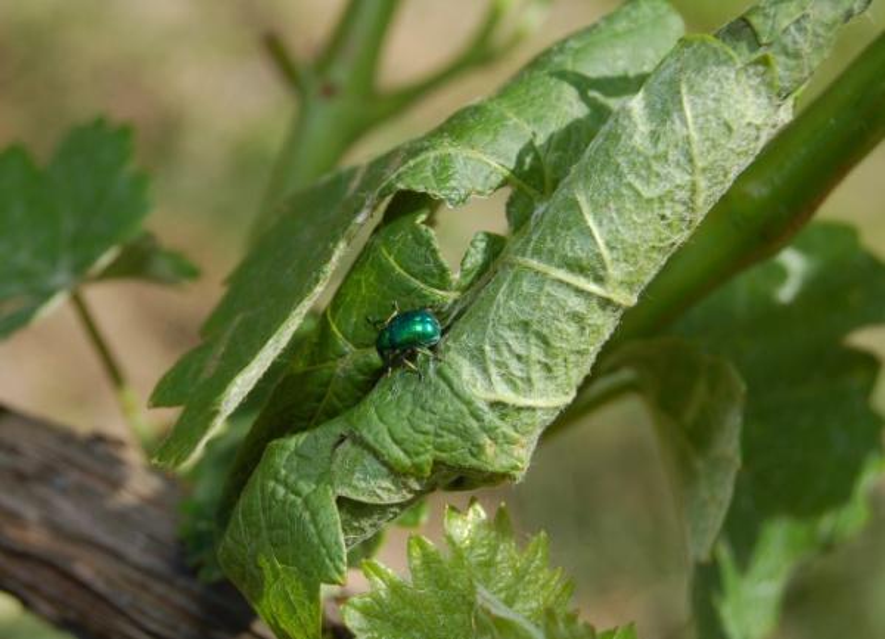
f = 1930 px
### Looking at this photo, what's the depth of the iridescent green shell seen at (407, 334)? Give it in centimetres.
17.4 centimetres.

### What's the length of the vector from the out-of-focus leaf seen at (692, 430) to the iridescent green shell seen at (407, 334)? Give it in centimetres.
4.6 centimetres.

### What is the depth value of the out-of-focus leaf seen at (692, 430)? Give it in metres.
0.207 metres.

